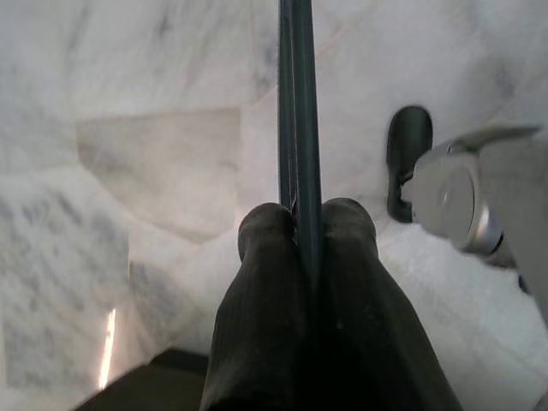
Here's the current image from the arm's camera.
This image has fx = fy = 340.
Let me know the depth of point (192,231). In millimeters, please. Estimated at 683 mm.
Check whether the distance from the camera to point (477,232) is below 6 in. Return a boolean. False
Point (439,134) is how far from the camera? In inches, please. Maybe 22.6 in.
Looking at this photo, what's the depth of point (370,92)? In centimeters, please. 57.6 cm or so.
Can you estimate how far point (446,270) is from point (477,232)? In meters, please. Roughly 0.416 m.
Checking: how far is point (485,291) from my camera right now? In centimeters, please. I'd say 60.5 cm.
